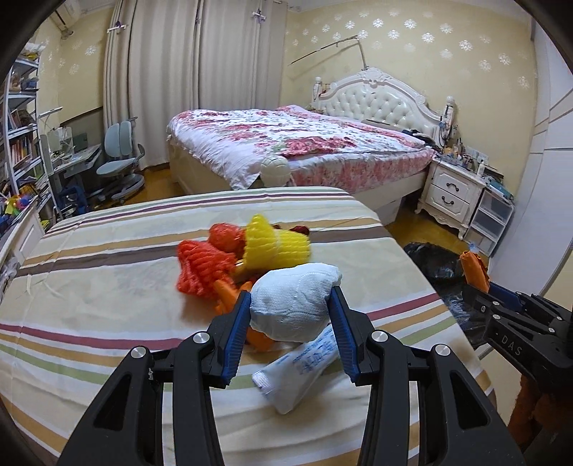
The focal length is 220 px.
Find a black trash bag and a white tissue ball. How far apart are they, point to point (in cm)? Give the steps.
Black trash bag: at (438, 262), depth ~ 43.3 cm
White tissue ball: at (289, 309), depth ~ 10.9 cm
Offset across the image ~ 35.4 cm
Depth offset = 43.3 - 10.9 = 32.4 cm
Distance = sqrt(offset across the image**2 + depth offset**2) = sqrt(35.4**2 + 32.4**2) = 48.0 cm
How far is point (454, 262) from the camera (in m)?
0.418
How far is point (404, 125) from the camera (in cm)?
183.2
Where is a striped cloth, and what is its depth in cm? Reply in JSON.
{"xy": [110, 301], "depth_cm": 19.0}
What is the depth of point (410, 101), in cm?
166.3
